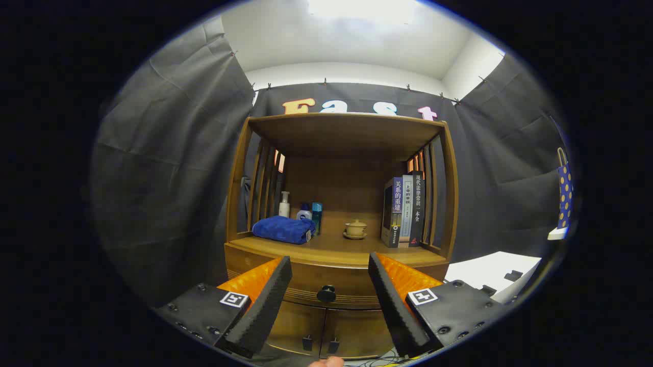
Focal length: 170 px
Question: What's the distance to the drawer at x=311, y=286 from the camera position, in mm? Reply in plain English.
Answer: The camera sees the drawer at x=311, y=286 at a depth of 298 mm.

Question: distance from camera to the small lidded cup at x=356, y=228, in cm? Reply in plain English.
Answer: In camera coordinates, the small lidded cup at x=356, y=228 has a depth of 57.5 cm.

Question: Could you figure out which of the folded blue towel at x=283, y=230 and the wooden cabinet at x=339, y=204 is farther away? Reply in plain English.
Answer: Depth comparison of the folded blue towel at x=283, y=230 and the wooden cabinet at x=339, y=204: the farther is the wooden cabinet.

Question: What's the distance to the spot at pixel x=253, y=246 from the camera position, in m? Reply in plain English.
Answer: The z-distance from the camera to the spot at pixel x=253, y=246 is 0.364 m.

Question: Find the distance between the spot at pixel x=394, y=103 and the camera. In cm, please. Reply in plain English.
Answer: The spot at pixel x=394, y=103 has a depth from the camera of 116.1 cm.

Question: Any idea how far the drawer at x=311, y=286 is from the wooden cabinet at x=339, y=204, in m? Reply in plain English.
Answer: The distance from the drawer at x=311, y=286 to the wooden cabinet at x=339, y=204 is 0.442 m.

